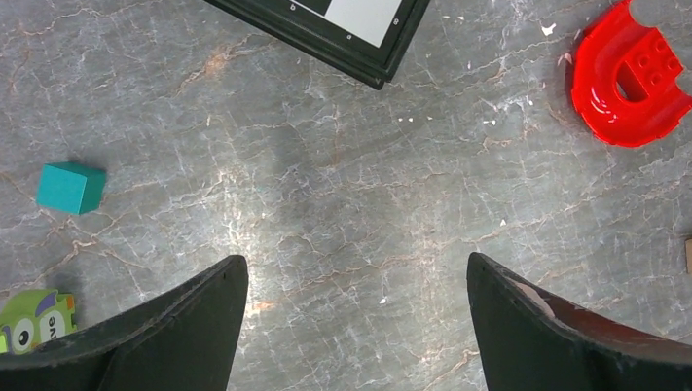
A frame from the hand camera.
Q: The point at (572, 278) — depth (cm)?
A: Its depth is about 32.1 centimeters.
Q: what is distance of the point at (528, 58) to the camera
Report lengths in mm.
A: I'd say 298 millimeters.
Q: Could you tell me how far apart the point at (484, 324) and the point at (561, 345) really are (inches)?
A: It comes to 1.9 inches.
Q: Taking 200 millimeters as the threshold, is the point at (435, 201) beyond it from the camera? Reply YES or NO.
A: YES.
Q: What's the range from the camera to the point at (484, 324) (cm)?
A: Maybe 12.4 centimeters.
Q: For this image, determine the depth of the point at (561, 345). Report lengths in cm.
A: Roughly 7.6 centimeters from the viewpoint.
